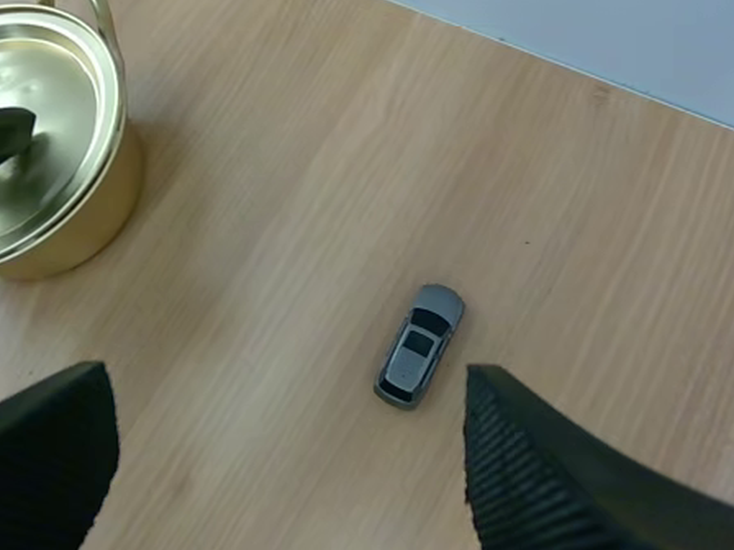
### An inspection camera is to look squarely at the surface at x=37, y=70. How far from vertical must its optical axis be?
10 degrees

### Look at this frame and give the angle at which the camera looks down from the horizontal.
70 degrees

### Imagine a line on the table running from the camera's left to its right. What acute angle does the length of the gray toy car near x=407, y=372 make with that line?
63 degrees

